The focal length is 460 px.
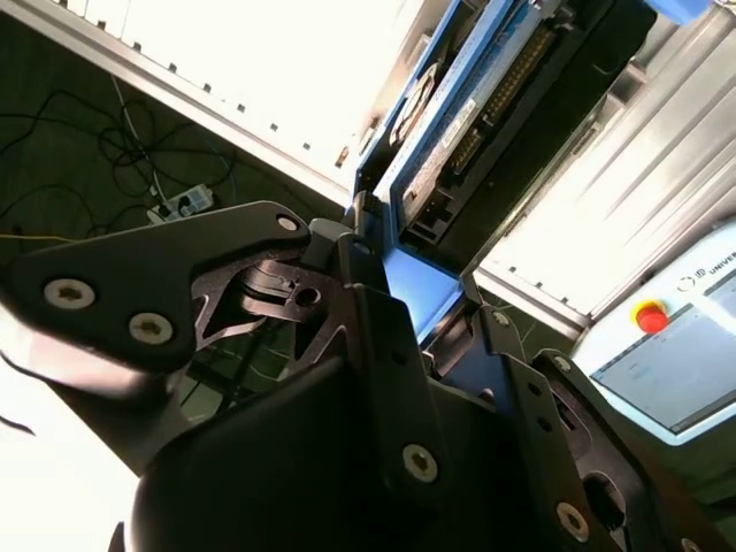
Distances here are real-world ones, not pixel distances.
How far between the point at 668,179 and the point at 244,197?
1203 mm

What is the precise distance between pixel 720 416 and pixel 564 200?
374mm

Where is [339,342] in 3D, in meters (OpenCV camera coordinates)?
(-0.005, 0.014, 0.093)

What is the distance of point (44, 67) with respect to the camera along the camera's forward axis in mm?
1286

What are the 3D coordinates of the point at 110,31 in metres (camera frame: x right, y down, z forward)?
(-0.262, -0.249, 0.461)

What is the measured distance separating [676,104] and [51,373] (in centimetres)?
53.9

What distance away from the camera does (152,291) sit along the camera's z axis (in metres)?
0.075

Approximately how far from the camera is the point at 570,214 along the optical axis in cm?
50.3

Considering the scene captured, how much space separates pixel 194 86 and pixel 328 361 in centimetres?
47.9

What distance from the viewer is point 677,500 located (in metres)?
0.093

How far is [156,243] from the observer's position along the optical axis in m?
0.084

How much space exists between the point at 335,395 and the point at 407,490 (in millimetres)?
23

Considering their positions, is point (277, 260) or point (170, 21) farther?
point (170, 21)

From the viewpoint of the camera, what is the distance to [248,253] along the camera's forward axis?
9.7cm

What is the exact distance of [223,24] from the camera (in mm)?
446

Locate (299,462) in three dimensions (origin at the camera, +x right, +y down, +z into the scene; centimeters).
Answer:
(-1.0, 2.7, 6.5)

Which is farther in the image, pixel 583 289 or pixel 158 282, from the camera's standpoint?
pixel 583 289

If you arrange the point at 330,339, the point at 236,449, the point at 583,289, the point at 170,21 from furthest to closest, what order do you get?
the point at 583,289 → the point at 170,21 → the point at 330,339 → the point at 236,449

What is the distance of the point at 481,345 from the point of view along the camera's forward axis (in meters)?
0.117

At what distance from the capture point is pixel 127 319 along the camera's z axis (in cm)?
6.8

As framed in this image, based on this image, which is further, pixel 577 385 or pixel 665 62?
pixel 665 62

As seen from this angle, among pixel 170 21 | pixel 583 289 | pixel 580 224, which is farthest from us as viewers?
pixel 583 289
